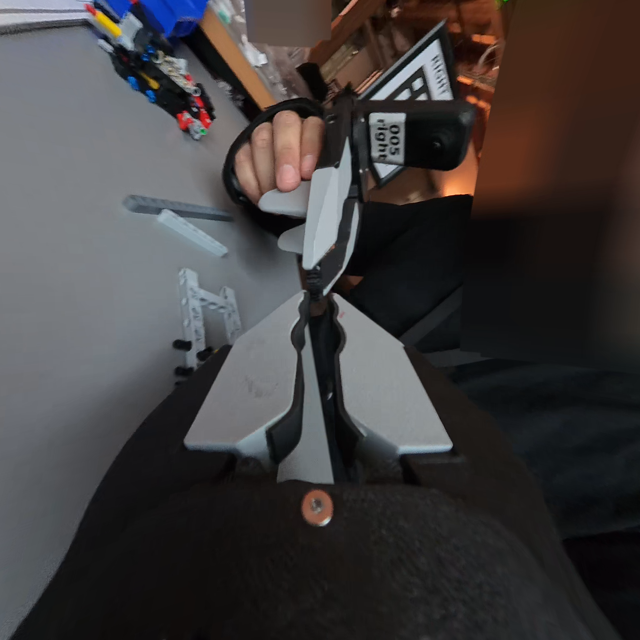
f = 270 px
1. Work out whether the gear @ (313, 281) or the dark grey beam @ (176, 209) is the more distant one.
dark grey beam
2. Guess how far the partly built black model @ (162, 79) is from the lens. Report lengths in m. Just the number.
0.271
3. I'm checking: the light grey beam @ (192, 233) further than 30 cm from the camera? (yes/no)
no
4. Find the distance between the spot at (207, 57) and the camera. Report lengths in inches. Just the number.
19.8
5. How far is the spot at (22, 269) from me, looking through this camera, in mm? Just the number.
108
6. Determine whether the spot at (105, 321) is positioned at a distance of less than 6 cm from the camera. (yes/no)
no
